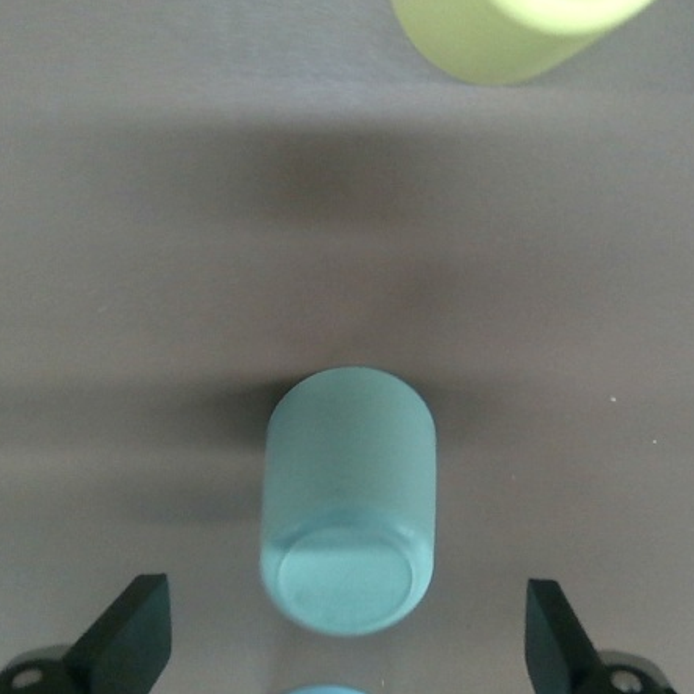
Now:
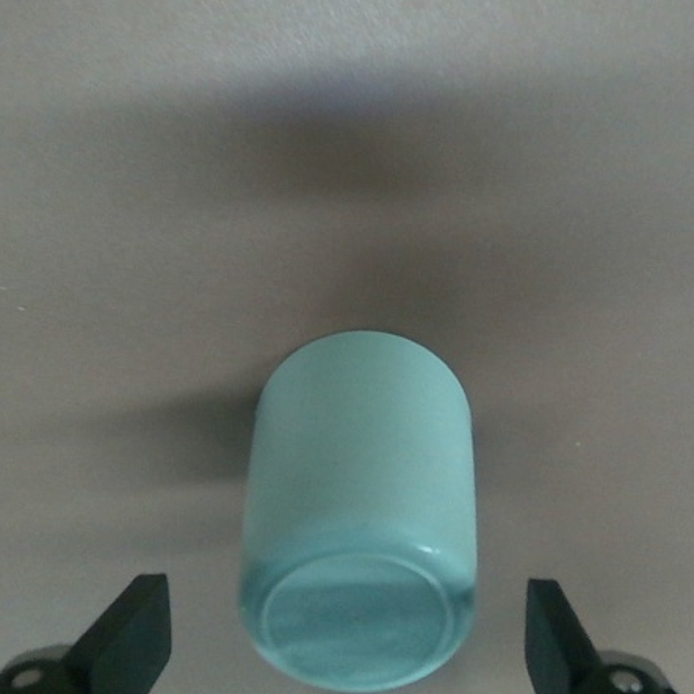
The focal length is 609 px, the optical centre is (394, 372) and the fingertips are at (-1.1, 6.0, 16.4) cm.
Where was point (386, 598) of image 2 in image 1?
[370, 563]
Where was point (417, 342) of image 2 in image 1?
[405, 377]
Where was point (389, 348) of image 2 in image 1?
[386, 381]
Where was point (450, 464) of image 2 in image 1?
[422, 474]
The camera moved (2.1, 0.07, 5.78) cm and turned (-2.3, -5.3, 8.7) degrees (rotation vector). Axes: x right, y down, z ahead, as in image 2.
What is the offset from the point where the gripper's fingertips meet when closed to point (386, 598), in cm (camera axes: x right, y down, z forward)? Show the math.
In image 1: (370, 563)
Lens distortion: small
With the camera's turn undone = (370, 563) rotated by (2.3, 5.3, -8.7) degrees = (453, 534)
Shift in x = 453 - 386 = 67 px
Pixels from centre = 453 - 394 = 59 px
Depth = (focal length * move right - pixels from centre * move ahead) / shift = (609 * 2.1 - 59 * 5.78) / 67 = (1278.9 - 341.02) / 67 = 937.88 / 67 = 14.0 cm
Right of the camera = (x - centre x) * depth / focal length = (386 - 394) * 14.0 / 609 = -0.2 cm
Down from the camera = (y - centre y) * depth / focal length = (598 - 372) * 14.0 / 609 = 5.2 cm
Offset = (right, down, depth) - fingertips = (-0.2, 5.2, 14.0) - (-1.1, 6.0, 16.4) = (0.9, -0.8, -2.4) cm
Between the fingers? maybe
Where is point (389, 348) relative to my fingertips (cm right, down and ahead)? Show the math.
In image 1: (386, 381)
Lens distortion: small
With the camera's turn undone = (386, 381) rotated by (2.3, 5.3, -8.7) degrees = (442, 353)
Shift in x = 442 - 389 = 53 px
Pixels from centre = 442 - 394 = 48 px
Depth = (focal length * move right - pixels from centre * move ahead) / shift = (609 * 2.1 - 48 * 5.78) / 53 = (1278.9 - 277.44) / 53 = 1001.46 / 53 = 18.9 cm
Right of the camera = (x - centre x) * depth / focal length = (389 - 394) * 18.9 / 609 = -0.2 cm
Down from the camera = (y - centre y) * depth / focal length = (348 - 372) * 18.9 / 609 = -0.7 cm
Offset = (right, down, depth) - fingertips = (-0.2, -0.7, 18.9) - (-1.1, 6.0, 16.4) = (0.9, -6.7, 2.5) cm
Between the fingers? no
